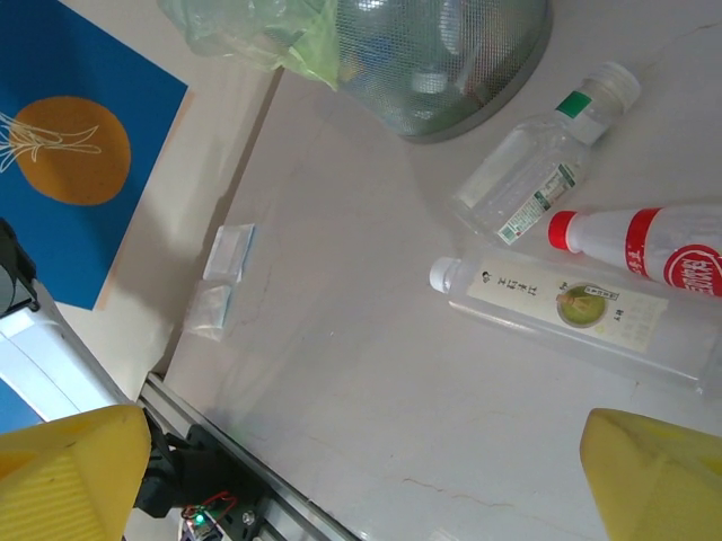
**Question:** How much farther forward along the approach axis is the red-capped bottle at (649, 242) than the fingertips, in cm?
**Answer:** 18.2 cm.

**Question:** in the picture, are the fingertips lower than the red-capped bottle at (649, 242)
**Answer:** Yes.

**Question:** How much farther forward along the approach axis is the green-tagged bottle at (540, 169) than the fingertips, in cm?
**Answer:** 27.0 cm.

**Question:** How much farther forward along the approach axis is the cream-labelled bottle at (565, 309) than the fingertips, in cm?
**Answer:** 17.0 cm.

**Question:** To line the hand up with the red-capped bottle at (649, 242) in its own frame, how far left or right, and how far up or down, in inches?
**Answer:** It's 6.9 in right and 1.3 in down.

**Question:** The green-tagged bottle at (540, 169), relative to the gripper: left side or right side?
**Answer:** Pretty sure it's right.

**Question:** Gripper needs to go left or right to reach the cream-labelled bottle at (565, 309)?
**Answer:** That's right.

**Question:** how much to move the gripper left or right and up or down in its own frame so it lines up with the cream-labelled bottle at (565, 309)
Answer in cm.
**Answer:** Shift 12.7 cm right and 7.5 cm down.

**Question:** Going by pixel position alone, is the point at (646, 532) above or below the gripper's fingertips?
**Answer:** In the photo, the point at (646, 532) is below the gripper's fingertips.

